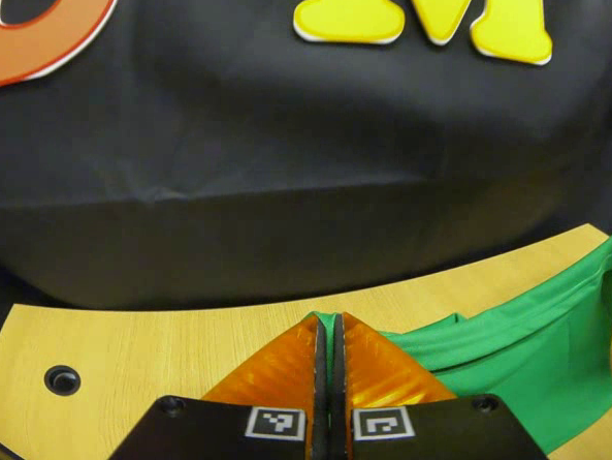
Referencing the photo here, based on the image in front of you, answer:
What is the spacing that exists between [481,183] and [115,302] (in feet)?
1.617

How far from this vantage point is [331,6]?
0.230 m

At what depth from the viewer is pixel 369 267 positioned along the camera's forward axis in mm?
406

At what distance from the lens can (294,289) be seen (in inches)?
15.80

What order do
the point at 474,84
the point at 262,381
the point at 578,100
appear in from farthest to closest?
the point at 578,100
the point at 474,84
the point at 262,381

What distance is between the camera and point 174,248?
0.333m

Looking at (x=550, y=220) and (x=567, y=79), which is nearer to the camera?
(x=567, y=79)

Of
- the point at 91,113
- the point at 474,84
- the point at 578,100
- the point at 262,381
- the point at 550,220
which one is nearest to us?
the point at 262,381

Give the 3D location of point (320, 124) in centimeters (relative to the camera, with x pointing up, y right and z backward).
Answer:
(11.0, 1.2, -28.9)

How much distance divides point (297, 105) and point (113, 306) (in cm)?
35.6

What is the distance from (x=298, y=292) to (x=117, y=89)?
324mm

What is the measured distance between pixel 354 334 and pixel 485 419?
73 millimetres

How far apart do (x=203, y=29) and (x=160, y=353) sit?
0.371 meters

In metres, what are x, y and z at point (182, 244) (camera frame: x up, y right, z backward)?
(-0.020, -0.130, -0.332)

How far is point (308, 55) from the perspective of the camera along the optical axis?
253 millimetres

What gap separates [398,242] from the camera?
0.391 metres

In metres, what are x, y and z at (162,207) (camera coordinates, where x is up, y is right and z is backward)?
(0.021, -0.142, -0.303)

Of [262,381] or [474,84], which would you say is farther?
[474,84]

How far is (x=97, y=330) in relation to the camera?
13.26 inches

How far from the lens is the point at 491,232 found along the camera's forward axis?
0.431 m

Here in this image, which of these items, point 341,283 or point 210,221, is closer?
point 210,221

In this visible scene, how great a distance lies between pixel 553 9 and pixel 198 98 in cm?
46.3

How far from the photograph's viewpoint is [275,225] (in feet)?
1.113
